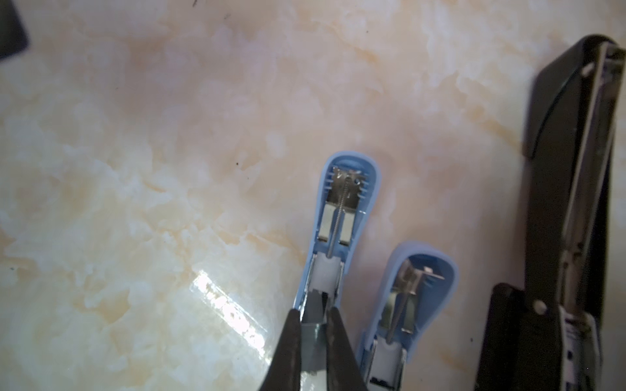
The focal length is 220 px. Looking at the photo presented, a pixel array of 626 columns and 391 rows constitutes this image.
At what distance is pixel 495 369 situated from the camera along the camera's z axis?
4.57 inches

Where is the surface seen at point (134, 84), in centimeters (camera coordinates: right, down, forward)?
(-12.1, -7.1, 15.0)

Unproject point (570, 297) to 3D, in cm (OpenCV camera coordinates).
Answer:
(12.1, 4.5, 10.2)

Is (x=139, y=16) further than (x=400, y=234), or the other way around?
(x=139, y=16)

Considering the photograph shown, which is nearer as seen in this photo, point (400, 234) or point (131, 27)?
point (400, 234)

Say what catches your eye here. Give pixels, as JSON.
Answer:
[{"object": "long black stapler", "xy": [572, 176]}]

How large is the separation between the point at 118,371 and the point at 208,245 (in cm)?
8.2

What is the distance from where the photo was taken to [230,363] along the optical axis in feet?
0.41

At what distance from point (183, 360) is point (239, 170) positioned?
0.357 feet

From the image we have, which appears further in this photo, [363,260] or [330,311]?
[363,260]

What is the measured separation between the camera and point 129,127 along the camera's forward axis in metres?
0.15

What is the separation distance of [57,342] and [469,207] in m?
0.26

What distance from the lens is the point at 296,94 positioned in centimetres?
14.7

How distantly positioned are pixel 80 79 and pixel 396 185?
224 mm

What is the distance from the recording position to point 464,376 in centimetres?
12.3

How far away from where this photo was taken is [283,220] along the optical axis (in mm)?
136

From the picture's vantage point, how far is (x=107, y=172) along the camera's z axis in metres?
0.14

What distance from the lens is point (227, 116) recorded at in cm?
14.6
